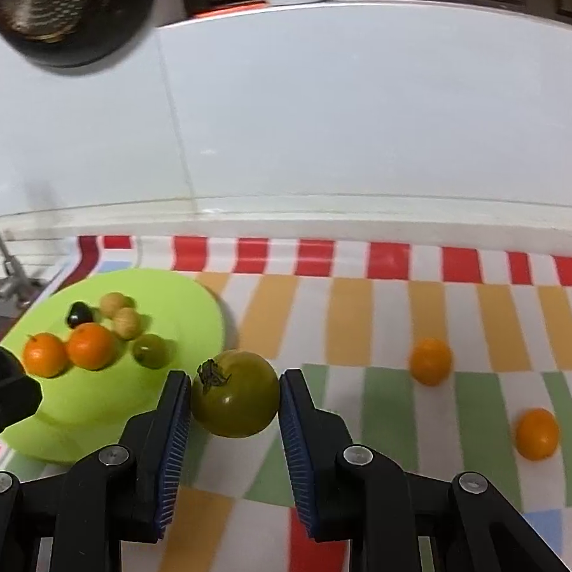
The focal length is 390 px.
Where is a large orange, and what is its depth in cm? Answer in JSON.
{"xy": [92, 342], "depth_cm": 29.6}
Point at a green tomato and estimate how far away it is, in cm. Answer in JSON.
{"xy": [233, 399], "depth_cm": 10.7}
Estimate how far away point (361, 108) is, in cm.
31.2
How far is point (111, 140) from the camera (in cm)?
39.3
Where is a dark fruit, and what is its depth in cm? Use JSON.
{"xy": [81, 313], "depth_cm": 34.1}
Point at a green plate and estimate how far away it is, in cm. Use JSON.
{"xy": [85, 408], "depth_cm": 27.4}
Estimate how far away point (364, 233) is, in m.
0.369
